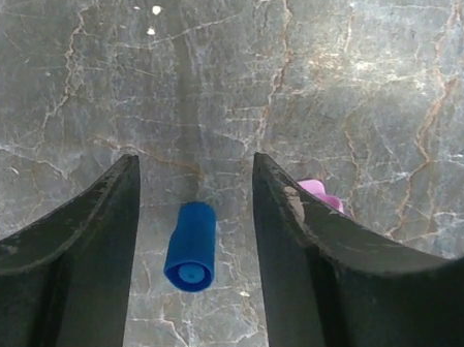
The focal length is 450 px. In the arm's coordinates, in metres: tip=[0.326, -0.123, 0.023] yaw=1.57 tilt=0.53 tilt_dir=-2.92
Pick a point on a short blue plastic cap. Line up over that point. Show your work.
Short blue plastic cap: at (190, 246)
Going straight down, the gripper lands at: (200, 145)
Offset right in the image ≈ 0.000 m
Offset up in the image ≈ -0.025 m
Image right, in the arm's axes = (cos(yaw), sin(yaw)) = (cos(1.57), sin(1.57)) = (0.001, 1.000)
Image up, in the arm's axes = (-sin(yaw), cos(yaw)) = (-1.000, 0.001)
Move = offset right · image right + offset up · image up = 0.000 · (0.001, 1.000) + (-0.025) · (-1.000, 0.001) = (0.025, 0.000) m
Goal = tip + move = (0.326, -0.123) + (0.025, 0.000) = (0.351, -0.123) m
Length of the move = √(0.025² + 0.000²) = 0.025 m
Lined up before moving (within 0.02 m)? 0.025 ≥ 0.02, so no
